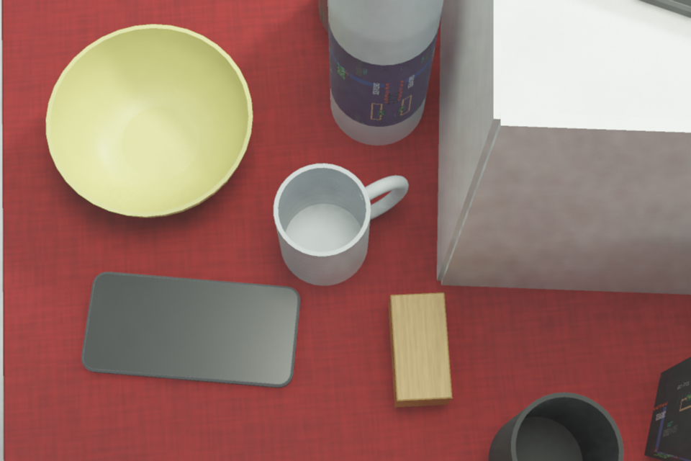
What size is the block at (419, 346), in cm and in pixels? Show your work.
Physical size ~ 8.0 cm
Opposite edges: (416, 294), (423, 405)
Apparent size = sqrt((423 - 416)**2 + (405 - 294)**2) = 111 px
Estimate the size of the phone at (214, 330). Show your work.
Physical size ~ 15.9 cm
Opposite edges: (87, 320), (296, 338)
Apparent size = sqrt((296 - 87)**2 + (338 - 320)**2) = 210 px
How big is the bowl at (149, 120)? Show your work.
Physical size ~ 15.2 cm
Opposite edges: (54, 88), (244, 152)
Apparent size = sqrt((244 - 54)**2 + (152 - 88)**2) = 200 px
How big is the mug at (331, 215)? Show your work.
Physical size ~ 7.2 cm
Opposite edges: (281, 184), (368, 238)
Apparent size = sqrt((368 - 281)**2 + (238 - 184)**2) = 102 px
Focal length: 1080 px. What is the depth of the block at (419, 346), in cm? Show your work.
Distance from the camera = focal length * physical size / apparent size = 1080 * 8.0 / 111 = 77.8 cm
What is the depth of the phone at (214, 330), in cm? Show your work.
Distance from the camera = focal length * physical size / apparent size = 1080 * 15.9 / 210 = 81.8 cm
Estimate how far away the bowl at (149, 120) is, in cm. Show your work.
Distance from the camera = focal length * physical size / apparent size = 1080 * 15.2 / 200 = 82.1 cm
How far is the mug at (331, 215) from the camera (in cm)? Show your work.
Distance from the camera = focal length * physical size / apparent size = 1080 * 7.2 / 102 = 76.2 cm
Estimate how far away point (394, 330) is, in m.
0.786
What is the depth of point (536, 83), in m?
0.526
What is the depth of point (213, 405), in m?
0.808
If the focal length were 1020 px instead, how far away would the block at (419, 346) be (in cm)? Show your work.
Distance from the camera = focal length * physical size / apparent size = 1020 * 8.0 / 111 = 73.5 cm
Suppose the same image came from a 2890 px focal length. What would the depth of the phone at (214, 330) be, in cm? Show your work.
Distance from the camera = focal length * physical size / apparent size = 2890 * 15.9 / 210 = 218.8 cm
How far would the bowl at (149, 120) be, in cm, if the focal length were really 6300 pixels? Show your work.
Distance from the camera = focal length * physical size / apparent size = 6300 * 15.2 / 200 = 478.8 cm
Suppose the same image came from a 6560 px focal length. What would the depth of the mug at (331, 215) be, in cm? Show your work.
Distance from the camera = focal length * physical size / apparent size = 6560 * 7.2 / 102 = 463.1 cm
